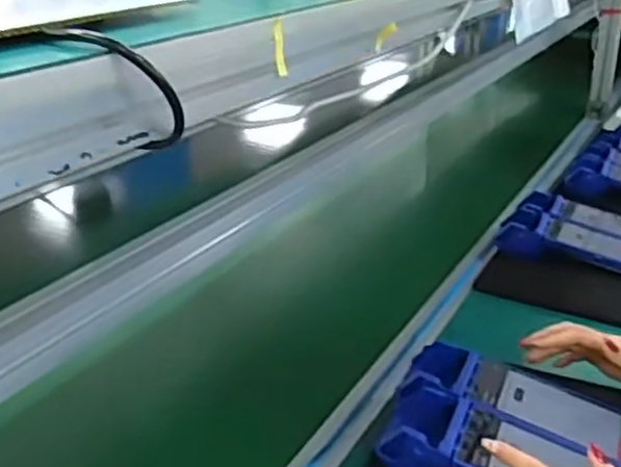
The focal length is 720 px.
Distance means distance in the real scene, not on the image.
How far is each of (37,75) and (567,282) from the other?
0.834 metres

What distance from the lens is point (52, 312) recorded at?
0.534 metres

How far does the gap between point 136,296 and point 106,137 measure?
0.247 m

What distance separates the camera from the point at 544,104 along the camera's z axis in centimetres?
240.7

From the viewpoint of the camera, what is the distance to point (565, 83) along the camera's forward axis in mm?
2325

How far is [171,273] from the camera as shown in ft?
2.066

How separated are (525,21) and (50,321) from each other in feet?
2.653

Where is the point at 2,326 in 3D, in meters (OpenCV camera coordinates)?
(-0.221, 0.066, 0.504)

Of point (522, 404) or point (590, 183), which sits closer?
point (522, 404)

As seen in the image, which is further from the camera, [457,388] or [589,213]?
[589,213]

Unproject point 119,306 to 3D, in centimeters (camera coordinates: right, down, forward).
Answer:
(-15.8, 5.9, 58.7)

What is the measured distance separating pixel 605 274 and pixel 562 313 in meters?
0.096

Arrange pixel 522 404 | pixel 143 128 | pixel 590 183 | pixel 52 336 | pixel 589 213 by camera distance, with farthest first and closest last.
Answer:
pixel 590 183 → pixel 589 213 → pixel 522 404 → pixel 52 336 → pixel 143 128

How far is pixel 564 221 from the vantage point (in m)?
1.082

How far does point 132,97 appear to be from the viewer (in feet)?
1.288

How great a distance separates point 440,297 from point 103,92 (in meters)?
0.724

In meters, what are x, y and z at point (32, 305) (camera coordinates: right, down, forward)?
(-0.206, 0.053, 0.521)

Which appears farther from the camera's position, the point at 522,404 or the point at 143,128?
the point at 522,404

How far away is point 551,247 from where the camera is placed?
103.9cm

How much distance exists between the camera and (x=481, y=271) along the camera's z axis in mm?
1039

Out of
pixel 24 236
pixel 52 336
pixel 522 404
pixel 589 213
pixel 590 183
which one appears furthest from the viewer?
pixel 590 183

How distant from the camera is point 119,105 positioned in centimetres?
38.4

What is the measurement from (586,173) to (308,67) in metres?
0.811
